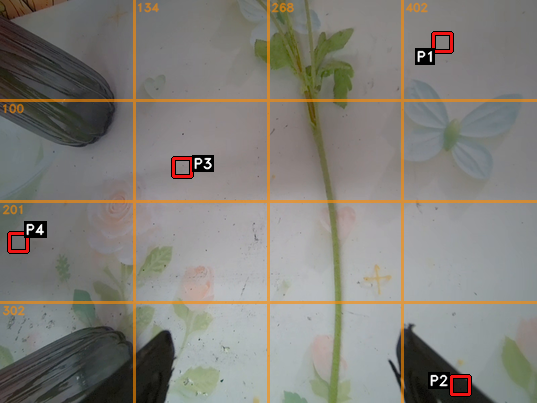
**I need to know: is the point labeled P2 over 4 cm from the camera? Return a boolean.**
true

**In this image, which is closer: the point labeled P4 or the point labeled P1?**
point labeled P1

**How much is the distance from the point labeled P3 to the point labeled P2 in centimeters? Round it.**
30

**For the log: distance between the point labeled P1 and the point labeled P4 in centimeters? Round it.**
60

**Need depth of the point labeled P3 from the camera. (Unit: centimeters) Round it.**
29

